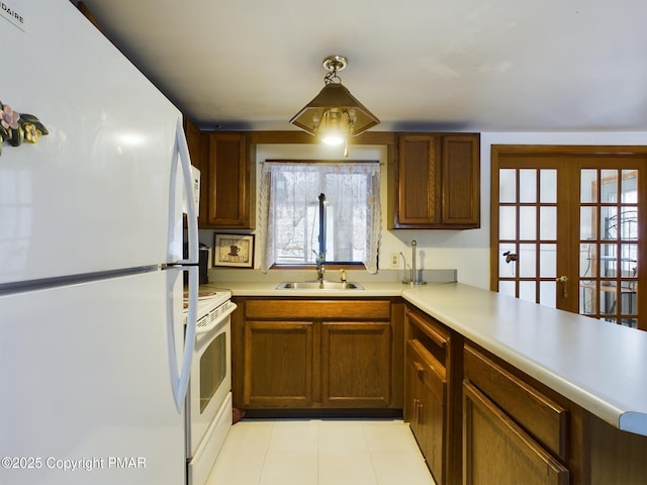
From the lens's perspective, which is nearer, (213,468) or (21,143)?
(21,143)

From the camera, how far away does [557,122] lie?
2.60 meters

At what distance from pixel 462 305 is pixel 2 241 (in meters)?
1.72

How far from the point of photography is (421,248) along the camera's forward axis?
284cm

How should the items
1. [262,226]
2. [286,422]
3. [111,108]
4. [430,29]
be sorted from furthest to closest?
1. [262,226]
2. [286,422]
3. [430,29]
4. [111,108]

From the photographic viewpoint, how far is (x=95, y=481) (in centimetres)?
69

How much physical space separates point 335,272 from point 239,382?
1126 millimetres

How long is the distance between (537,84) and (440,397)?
194cm

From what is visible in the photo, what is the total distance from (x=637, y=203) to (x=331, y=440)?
3.20 meters

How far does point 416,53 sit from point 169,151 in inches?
53.0

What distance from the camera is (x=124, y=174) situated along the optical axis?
31.3 inches

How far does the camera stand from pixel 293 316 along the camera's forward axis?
2.27m

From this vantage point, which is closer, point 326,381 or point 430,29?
point 430,29

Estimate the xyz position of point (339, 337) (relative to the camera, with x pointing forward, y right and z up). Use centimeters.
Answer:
(228, 11, -68)

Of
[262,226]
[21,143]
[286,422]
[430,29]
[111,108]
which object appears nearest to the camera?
[21,143]

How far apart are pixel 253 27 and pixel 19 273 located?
4.63ft

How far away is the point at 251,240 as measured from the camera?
9.16ft

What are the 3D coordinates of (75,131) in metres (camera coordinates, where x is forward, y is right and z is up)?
(0.63, -0.48, 0.22)

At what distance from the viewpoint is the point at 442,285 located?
258 cm

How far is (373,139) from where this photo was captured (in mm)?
2652

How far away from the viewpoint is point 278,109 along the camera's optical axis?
2395mm

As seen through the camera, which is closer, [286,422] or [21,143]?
[21,143]

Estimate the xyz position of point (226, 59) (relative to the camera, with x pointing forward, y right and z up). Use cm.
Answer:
(173, -52, 99)
